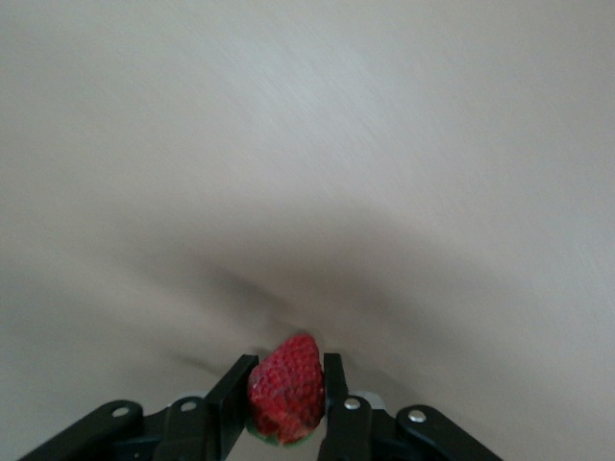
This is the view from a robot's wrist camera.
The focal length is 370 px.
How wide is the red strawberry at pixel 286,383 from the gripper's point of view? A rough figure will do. ~3 centimetres
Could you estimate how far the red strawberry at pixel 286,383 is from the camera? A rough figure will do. ~13 centimetres
